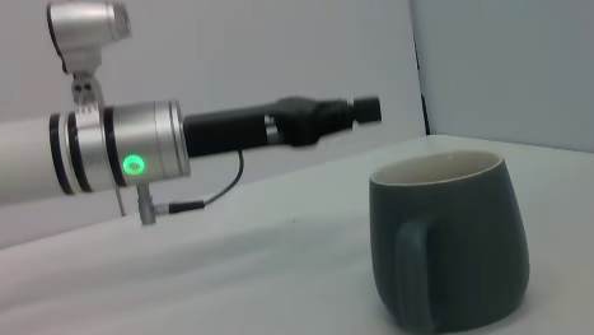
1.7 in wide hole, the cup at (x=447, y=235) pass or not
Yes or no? No
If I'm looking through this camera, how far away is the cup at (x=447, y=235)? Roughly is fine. Around 43 cm
